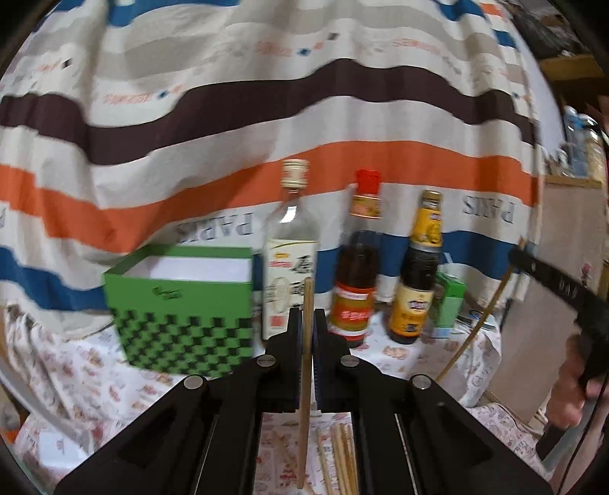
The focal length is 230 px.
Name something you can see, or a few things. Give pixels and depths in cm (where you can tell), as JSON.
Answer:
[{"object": "wooden chopstick", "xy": [306, 380]}, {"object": "green checkered box", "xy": [187, 304], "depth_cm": 21.3}]

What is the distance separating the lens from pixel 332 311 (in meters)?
0.340

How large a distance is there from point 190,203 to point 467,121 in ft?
1.615

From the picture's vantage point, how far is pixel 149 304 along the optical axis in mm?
205

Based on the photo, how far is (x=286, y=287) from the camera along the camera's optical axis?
0.944 ft

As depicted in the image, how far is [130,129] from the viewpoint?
227 millimetres

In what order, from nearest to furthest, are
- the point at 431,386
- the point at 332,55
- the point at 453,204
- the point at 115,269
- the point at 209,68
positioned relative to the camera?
the point at 431,386 < the point at 209,68 < the point at 115,269 < the point at 332,55 < the point at 453,204

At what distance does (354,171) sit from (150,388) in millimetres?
441

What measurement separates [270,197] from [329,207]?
0.096m

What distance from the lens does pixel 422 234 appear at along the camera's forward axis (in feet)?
1.014

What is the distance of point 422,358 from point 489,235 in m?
0.241

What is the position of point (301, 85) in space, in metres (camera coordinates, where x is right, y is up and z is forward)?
(-0.003, 0.252, 0.284)

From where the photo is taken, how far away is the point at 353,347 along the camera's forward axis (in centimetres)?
33.4

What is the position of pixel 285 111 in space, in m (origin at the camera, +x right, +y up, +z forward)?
(-0.026, 0.212, 0.302)

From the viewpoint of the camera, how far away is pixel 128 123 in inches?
8.88

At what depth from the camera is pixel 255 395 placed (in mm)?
60

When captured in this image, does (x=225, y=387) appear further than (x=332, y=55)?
No

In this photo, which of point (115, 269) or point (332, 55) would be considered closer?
point (115, 269)
